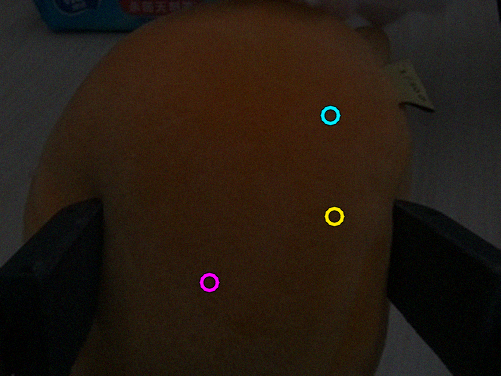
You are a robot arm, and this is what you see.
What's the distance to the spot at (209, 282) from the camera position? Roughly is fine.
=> 73 mm
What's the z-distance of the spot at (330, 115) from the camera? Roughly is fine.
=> 83 mm
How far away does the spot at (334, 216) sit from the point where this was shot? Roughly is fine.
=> 78 mm
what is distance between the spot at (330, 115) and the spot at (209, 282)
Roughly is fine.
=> 42 mm
